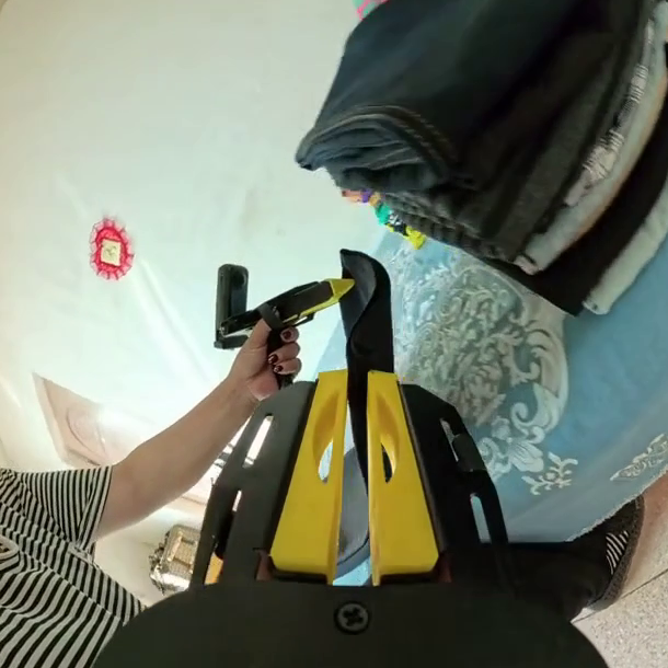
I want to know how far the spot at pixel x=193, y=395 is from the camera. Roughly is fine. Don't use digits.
One hundred seventy-one centimetres
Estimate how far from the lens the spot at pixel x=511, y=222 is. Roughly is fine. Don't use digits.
Eighteen centimetres
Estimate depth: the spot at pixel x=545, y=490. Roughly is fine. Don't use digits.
Thirty centimetres
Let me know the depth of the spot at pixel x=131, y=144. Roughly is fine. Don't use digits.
Eighty-six centimetres
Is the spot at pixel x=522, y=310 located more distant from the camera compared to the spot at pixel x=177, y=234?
No
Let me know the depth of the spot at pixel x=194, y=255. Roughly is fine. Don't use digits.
One hundred eighteen centimetres
